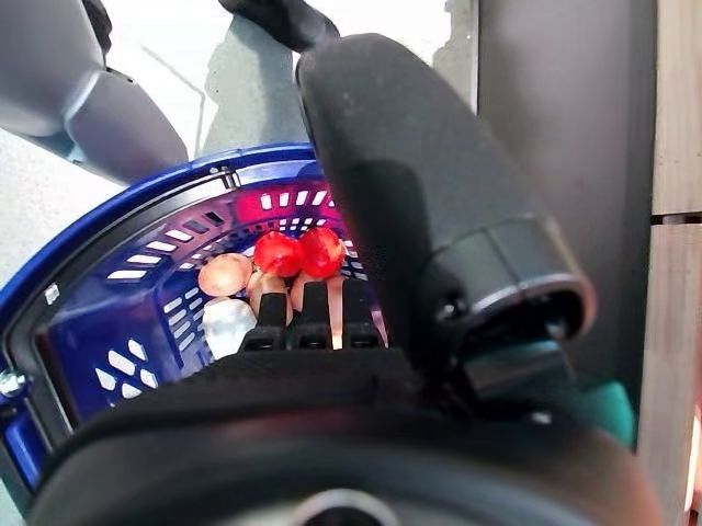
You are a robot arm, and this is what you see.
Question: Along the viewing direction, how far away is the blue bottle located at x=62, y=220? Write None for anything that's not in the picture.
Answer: None

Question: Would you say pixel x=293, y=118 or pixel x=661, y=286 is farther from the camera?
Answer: pixel x=293, y=118

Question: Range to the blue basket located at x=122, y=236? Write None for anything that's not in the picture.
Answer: 17.8 centimetres

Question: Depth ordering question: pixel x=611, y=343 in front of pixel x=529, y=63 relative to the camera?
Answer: yes

